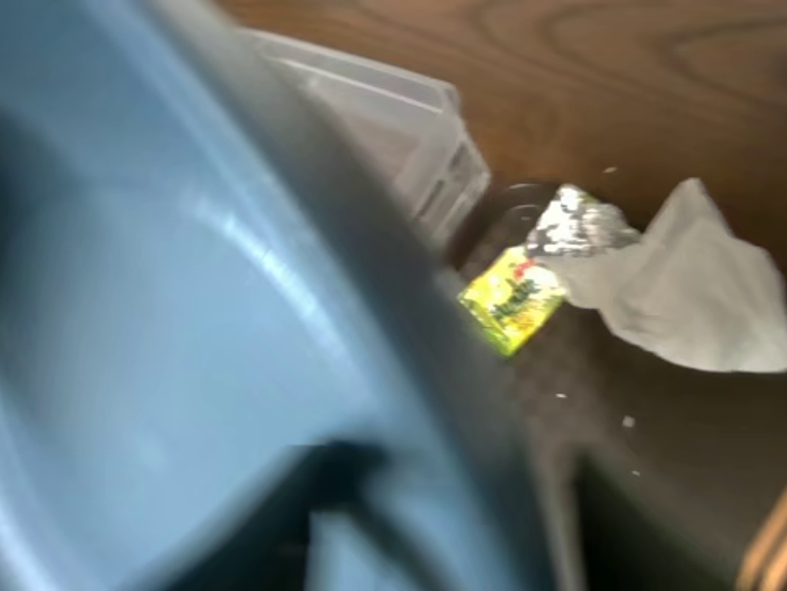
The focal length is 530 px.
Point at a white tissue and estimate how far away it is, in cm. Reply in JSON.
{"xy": [682, 289], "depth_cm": 31.5}
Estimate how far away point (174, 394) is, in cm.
10.6
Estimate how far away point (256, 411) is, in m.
0.10
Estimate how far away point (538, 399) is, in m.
0.36
